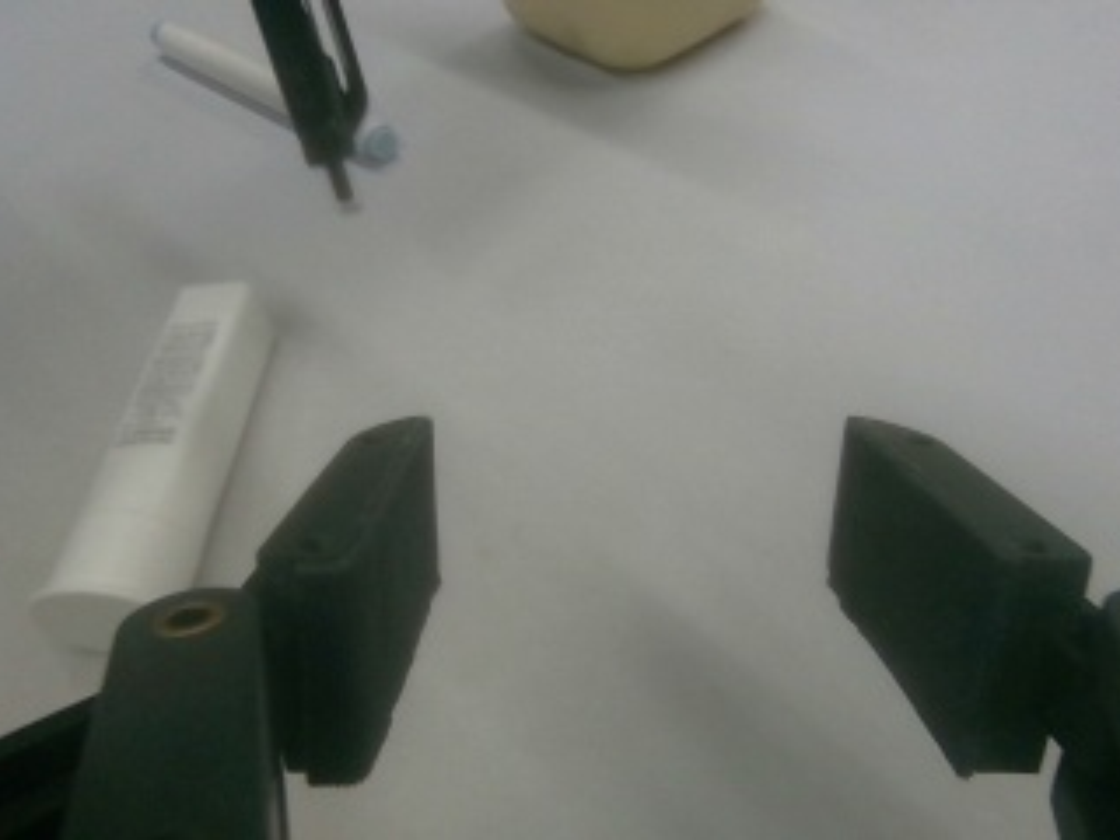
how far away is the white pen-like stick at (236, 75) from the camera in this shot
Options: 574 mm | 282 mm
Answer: 282 mm
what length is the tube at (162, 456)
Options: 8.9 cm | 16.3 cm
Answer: 8.9 cm
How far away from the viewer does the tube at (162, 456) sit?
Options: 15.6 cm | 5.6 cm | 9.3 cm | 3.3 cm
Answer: 15.6 cm
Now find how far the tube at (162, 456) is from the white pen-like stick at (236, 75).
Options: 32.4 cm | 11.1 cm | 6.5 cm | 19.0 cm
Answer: 19.0 cm
